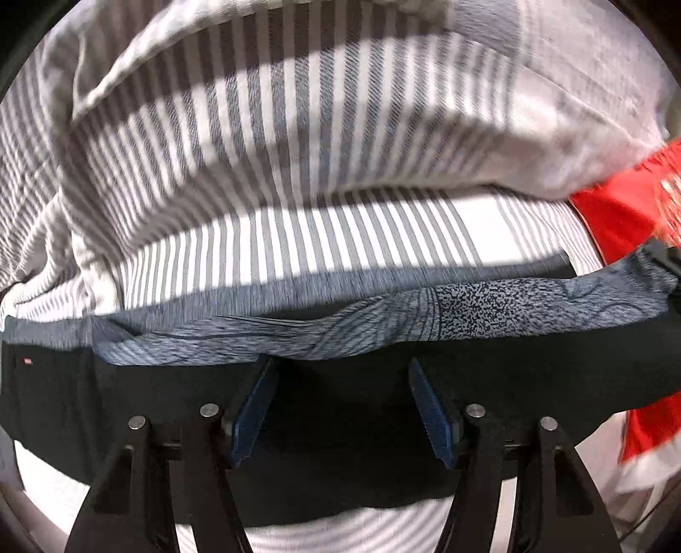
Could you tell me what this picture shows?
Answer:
A dark gripper is positioned over a long piece of black cloth with a blue-grey patterned edge, lying on rumpled grey-and-white striped fabric with some red fabric at the right.
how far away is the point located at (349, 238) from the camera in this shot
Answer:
233 millimeters
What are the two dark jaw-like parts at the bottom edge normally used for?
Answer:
They are gripper fingers, used for grasping and holding objects.
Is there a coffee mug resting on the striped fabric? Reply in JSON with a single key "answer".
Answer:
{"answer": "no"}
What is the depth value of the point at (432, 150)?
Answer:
181 millimeters
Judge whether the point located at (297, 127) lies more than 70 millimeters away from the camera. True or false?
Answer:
true
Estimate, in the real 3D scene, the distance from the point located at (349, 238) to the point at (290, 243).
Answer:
53 millimeters
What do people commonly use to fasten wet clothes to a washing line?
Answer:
Clothes pegs
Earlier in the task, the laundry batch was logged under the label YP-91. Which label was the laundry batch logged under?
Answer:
YP-91
